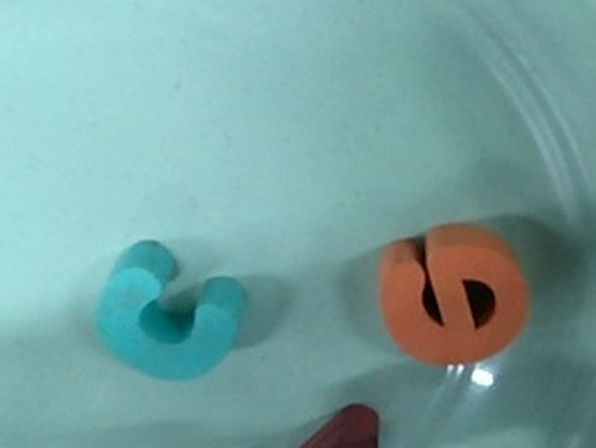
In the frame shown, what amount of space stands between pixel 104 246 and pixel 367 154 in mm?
49

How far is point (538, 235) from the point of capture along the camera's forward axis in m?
0.145

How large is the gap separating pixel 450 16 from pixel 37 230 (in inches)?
3.14

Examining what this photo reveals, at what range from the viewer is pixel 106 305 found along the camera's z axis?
15.4 centimetres

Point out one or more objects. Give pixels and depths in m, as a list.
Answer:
- green plate (14,23): 0.138 m

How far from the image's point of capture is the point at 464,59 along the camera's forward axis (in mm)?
130

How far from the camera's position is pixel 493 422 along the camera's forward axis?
164 mm

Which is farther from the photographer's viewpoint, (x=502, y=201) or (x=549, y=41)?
(x=502, y=201)

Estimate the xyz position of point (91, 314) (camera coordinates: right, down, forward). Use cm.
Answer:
(-3.7, 1.6, 16.4)

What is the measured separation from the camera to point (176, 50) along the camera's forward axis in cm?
13.7

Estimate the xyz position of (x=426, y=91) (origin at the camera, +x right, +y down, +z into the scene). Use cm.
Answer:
(2.0, -2.1, 13.5)

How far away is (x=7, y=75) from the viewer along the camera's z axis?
142 mm

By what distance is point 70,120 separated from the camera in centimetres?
14.5

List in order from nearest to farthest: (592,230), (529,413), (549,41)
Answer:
(549,41) → (592,230) → (529,413)

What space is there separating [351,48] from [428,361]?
56 mm

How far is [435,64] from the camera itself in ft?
0.433

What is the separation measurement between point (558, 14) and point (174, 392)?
0.102 metres

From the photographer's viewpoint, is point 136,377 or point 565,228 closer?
point 565,228
